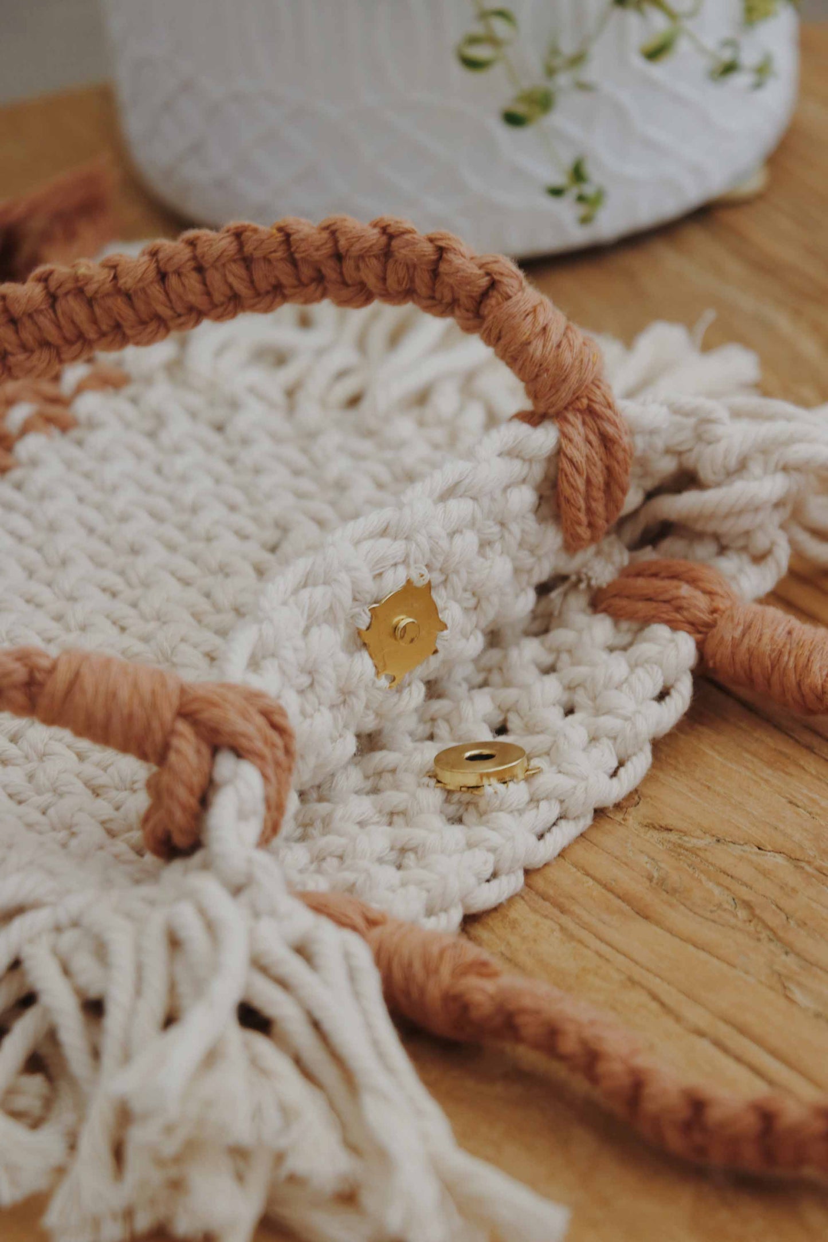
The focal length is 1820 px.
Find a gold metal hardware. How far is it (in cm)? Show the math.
Pixel: (403, 631)
Opposite edges: (381, 676), (424, 582)
Apparent span = sqrt((424 - 381)**2 + (676 - 582)**2) = 103 px
Actual span ~ 1.8 cm
Depth = focal length * actual span / apparent span = 1820 * 1.8 / 103 = 31.8 cm
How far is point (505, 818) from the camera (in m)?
0.310
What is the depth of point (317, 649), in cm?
30.7
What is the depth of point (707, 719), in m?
0.343
